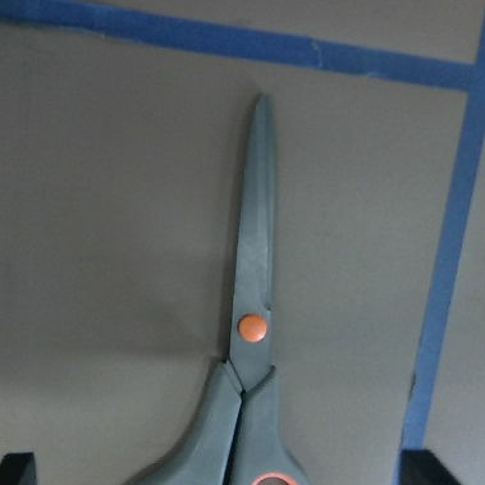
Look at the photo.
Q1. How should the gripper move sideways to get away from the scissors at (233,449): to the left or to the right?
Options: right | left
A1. left

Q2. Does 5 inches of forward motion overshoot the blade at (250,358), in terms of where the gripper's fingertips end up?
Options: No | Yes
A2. Yes

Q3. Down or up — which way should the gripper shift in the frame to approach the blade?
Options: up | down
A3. up

